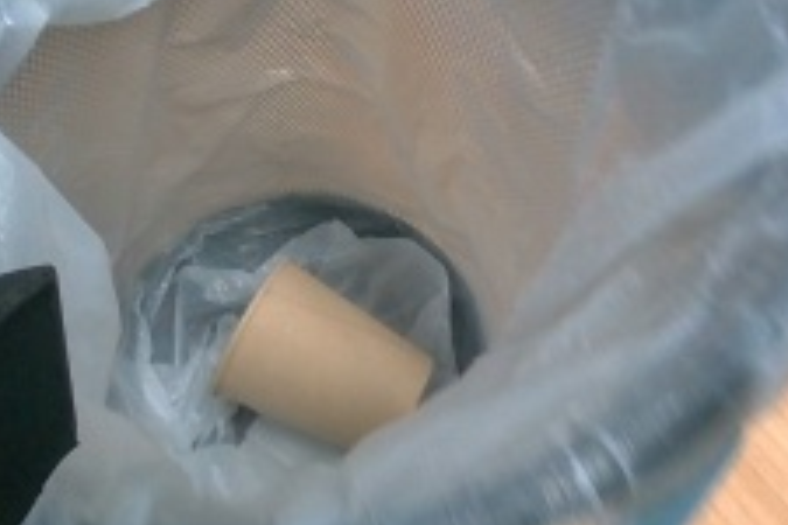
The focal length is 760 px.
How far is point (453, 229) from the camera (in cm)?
36.5
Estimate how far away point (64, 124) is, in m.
0.303
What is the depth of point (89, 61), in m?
0.288
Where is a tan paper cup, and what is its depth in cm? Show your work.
Location: (316, 369)
Edges: (296, 428), (356, 309)
Apparent size = sqrt((356 - 296)**2 + (428 - 309)**2) = 133 px
True size ~ 6.1 cm
Depth = focal length * true size / apparent size = 760 * 6.1 / 133 = 34.9 cm
